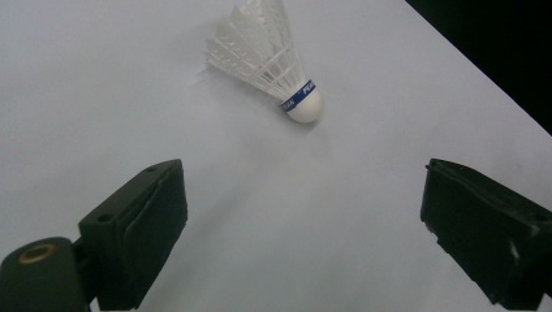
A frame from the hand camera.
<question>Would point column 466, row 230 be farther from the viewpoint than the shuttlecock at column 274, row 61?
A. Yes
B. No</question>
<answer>B</answer>
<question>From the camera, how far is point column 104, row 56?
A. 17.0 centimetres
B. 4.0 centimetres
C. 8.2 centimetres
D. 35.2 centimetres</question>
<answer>A</answer>
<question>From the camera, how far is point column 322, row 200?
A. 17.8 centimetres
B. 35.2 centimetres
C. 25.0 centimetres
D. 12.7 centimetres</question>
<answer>A</answer>
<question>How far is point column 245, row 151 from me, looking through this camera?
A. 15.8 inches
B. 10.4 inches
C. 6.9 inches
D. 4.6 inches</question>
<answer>C</answer>
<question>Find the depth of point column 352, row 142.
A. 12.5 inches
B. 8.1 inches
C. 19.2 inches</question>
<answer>B</answer>
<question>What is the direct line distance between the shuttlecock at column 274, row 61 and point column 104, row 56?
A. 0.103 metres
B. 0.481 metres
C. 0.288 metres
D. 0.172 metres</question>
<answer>A</answer>
